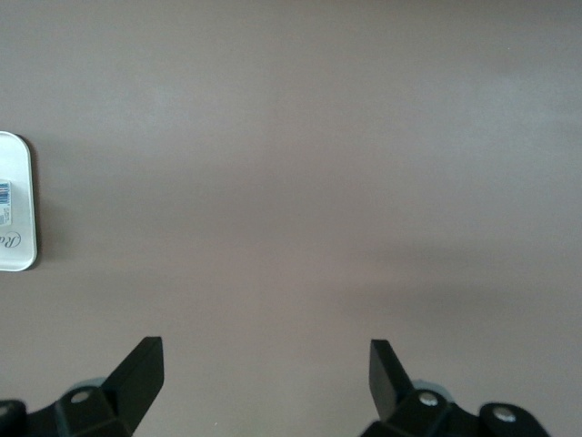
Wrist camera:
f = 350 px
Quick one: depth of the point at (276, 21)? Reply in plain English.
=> 0.510 m.
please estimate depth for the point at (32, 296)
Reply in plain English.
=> The camera is 0.578 m from the point at (32, 296).
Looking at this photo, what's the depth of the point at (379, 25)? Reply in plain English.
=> That's 0.511 m.
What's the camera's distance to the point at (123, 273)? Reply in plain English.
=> 0.572 m from the camera.
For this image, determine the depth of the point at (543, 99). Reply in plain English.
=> About 0.528 m from the camera.
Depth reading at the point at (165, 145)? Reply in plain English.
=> That's 0.539 m.
